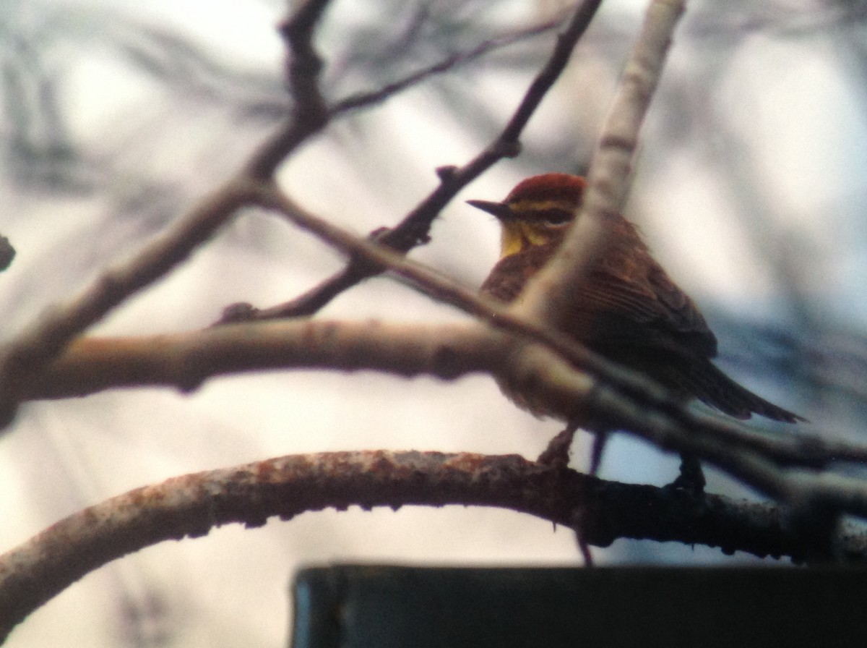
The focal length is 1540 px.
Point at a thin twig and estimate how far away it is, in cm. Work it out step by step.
Position in the image: (439, 66)
Endpoints: (332, 112), (561, 18)
Apparent span = sqrt((561 - 332)**2 + (112 - 18)**2) = 248 px
Real span ~ 8.4 cm
Depth = focal length * real span / apparent span = 1540 * 8.4 / 248 = 52.2 cm
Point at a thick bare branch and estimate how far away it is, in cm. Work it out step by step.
Position in the image: (266, 356)
Endpoints: (20, 387), (506, 342)
Apparent span = sqrt((506 - 20)**2 + (387 - 342)**2) = 488 px
Real span ~ 14.4 cm
Depth = focal length * real span / apparent span = 1540 * 14.4 / 488 = 45.4 cm
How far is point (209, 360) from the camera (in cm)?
45.1
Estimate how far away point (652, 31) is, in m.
0.554
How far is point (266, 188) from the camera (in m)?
0.464
